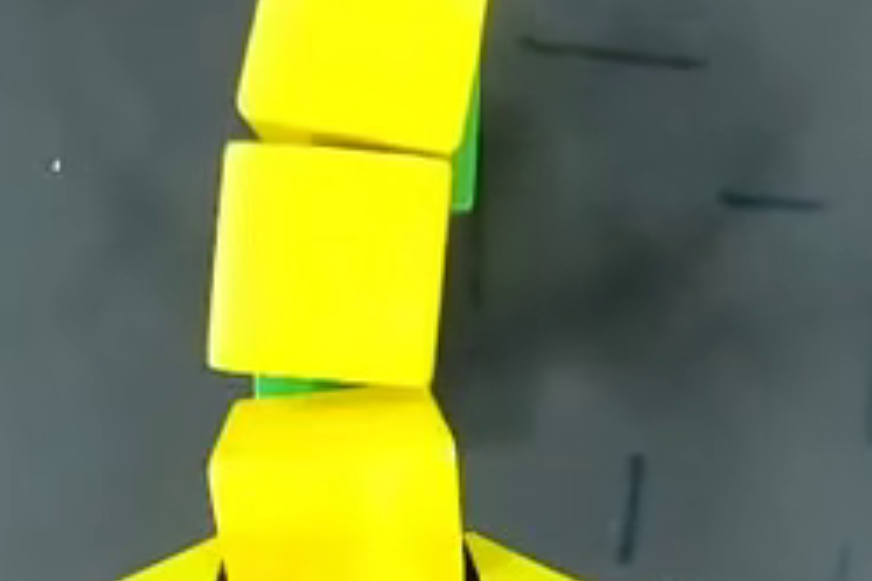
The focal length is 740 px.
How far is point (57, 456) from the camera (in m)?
0.184
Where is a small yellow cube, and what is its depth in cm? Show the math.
Location: (334, 484)
Edges: (217, 532), (455, 513)
Size in the image = sqrt((455 - 217)^2 + (532 - 513)^2) = 239 px
True size ≈ 2.9 cm
Distance from the camera = focal length * true size / size in the image = 740 * 2.9 / 239 = 9.0 cm
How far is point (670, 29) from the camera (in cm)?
18.4
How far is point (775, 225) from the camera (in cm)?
18.7
